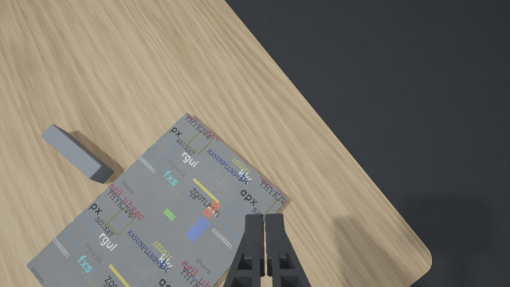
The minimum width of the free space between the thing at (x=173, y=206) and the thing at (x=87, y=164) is 1 cm.
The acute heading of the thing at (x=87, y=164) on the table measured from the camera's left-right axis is 37°.
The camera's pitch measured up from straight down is 19°.
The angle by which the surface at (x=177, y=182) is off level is 0°.
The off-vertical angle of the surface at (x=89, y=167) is 90°.
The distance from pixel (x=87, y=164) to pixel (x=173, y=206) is 9 cm.
